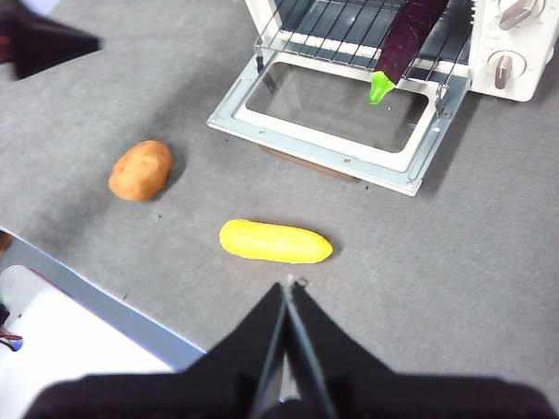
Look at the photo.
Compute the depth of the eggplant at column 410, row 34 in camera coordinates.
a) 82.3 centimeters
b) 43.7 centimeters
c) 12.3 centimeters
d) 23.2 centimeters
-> b
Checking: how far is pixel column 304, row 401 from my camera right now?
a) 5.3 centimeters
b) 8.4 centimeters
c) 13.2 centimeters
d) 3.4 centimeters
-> b
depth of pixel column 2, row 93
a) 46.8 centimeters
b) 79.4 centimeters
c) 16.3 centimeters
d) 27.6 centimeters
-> b
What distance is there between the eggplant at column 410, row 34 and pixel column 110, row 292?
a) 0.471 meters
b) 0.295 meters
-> a
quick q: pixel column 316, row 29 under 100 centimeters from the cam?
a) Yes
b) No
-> a
